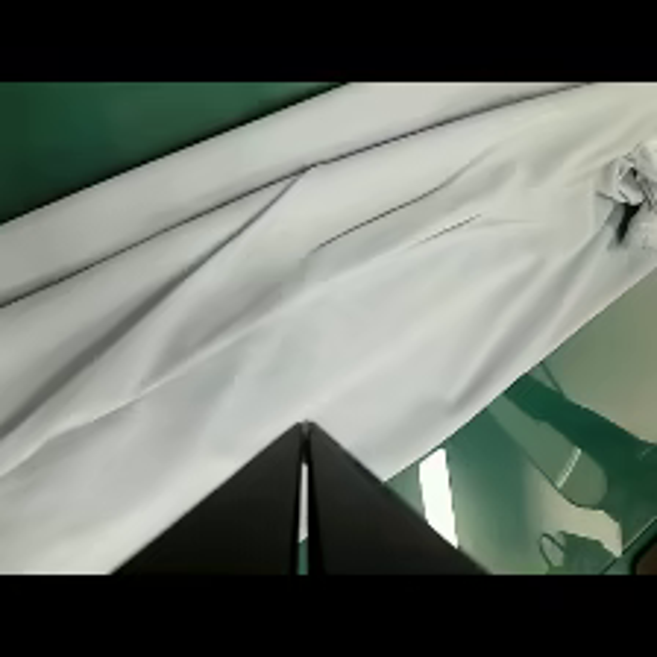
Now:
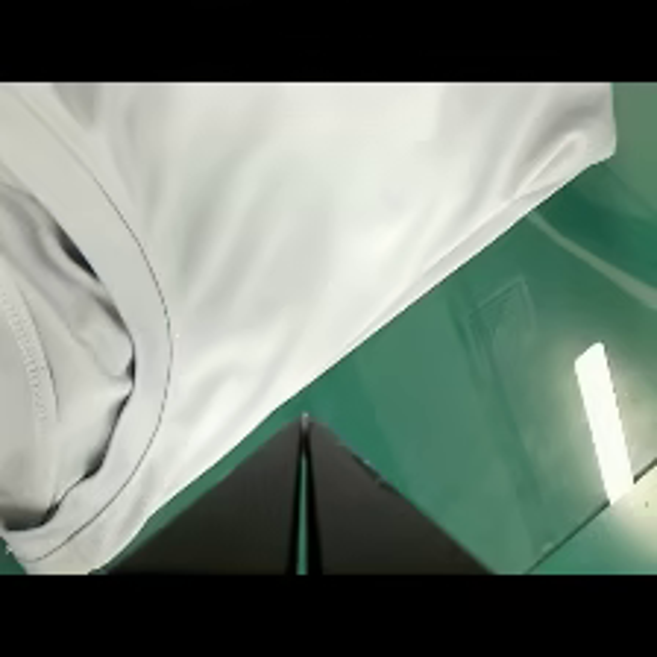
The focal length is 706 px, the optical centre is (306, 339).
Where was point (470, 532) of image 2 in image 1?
out of view
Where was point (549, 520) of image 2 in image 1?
out of view
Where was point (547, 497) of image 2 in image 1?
out of view
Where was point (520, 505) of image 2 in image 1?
out of view
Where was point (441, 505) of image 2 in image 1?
out of view
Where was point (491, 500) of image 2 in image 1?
out of view
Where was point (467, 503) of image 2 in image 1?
out of view
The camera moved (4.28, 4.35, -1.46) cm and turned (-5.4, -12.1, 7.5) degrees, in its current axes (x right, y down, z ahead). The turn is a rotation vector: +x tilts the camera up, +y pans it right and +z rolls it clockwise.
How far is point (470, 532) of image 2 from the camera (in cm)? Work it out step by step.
Same point in image 1: out of view, so can't triangulate
Depth ~ 40.6 cm
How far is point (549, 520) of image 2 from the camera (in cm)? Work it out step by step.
Same point in image 1: out of view, so can't triangulate
Depth ~ 43.3 cm
